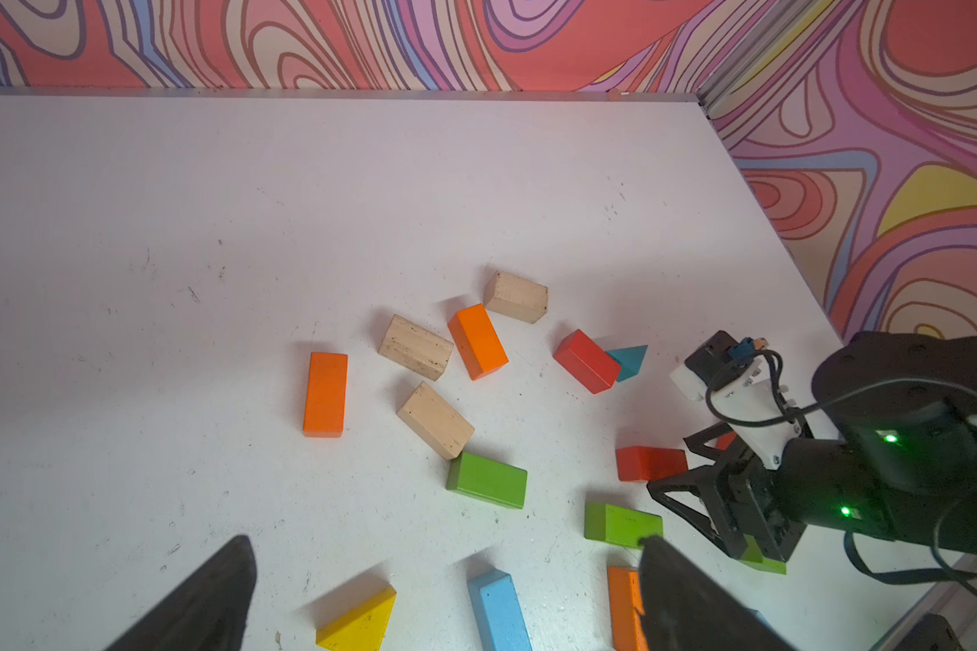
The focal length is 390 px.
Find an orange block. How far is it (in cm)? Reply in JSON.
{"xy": [471, 326], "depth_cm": 36.4}
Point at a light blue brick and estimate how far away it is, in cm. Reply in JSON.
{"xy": [506, 642], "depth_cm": 28.1}
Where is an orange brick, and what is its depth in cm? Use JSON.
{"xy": [624, 597], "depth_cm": 32.6}
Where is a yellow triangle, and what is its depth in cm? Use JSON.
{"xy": [353, 635], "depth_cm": 25.7}
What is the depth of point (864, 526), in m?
0.254
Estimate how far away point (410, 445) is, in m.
0.335
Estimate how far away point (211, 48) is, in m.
0.390
